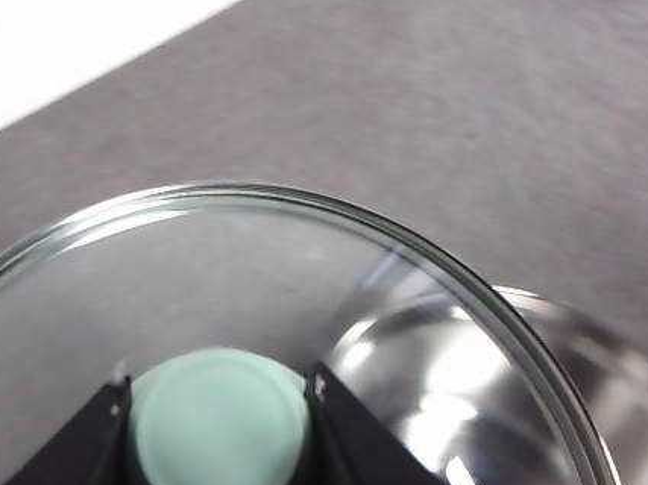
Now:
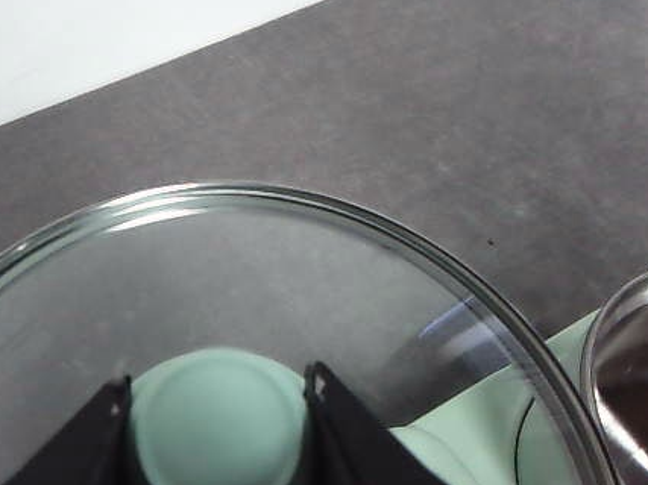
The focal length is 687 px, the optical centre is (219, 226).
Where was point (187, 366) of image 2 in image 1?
moved
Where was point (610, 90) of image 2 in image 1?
[390, 116]
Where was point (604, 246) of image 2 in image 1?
hidden
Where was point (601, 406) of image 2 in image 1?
hidden
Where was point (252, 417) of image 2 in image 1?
moved
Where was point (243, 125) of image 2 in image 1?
[43, 203]
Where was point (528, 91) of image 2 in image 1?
[316, 129]
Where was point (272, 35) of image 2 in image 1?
[68, 107]
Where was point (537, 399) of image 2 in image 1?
moved
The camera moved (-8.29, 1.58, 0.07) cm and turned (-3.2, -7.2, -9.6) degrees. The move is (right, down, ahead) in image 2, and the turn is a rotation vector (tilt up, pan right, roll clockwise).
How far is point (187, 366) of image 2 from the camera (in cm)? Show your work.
In image 1: it moved, so can't triangulate
Depth by eye ≈ 11.0 cm
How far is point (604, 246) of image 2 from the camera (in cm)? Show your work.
In image 1: hidden, so can't triangulate
Depth by eye ≈ 47.9 cm
